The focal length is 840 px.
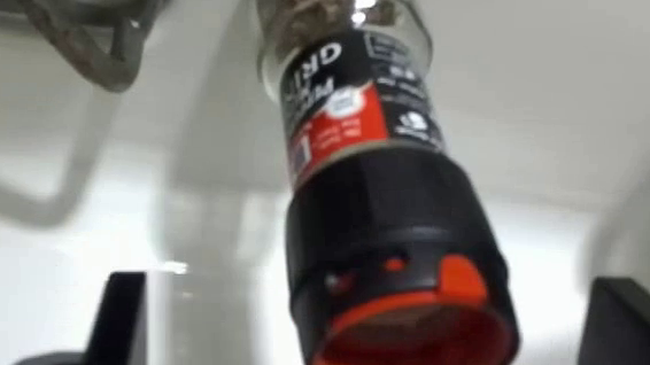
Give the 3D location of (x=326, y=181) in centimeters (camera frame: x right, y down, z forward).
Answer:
(0.0, 0.0, 17.4)

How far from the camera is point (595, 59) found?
0.893 ft

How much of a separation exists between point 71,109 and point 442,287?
0.150 meters

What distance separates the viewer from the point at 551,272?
34.2cm

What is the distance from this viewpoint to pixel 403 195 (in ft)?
0.546

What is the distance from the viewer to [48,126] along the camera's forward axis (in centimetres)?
26.1

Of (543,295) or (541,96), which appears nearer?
(541,96)

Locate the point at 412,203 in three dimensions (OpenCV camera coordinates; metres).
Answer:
(0.016, 0.004, 0.165)

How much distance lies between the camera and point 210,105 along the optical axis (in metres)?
0.264

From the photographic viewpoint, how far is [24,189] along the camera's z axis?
275 mm

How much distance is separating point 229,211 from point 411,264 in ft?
0.483

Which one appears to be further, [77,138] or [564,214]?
[564,214]

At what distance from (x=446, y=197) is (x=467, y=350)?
0.097 ft

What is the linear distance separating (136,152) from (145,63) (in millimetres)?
35

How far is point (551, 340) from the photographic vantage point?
0.367 metres

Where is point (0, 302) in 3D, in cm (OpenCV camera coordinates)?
(-12.2, 4.5, 30.2)

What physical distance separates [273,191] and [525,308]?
0.125 m

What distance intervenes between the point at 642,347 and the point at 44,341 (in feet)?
0.772

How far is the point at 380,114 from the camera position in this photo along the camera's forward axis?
0.184m

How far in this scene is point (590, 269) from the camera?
0.344 metres

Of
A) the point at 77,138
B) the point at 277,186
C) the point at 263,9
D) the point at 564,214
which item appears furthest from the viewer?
the point at 564,214

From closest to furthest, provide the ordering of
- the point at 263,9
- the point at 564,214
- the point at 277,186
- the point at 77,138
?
the point at 263,9
the point at 77,138
the point at 277,186
the point at 564,214
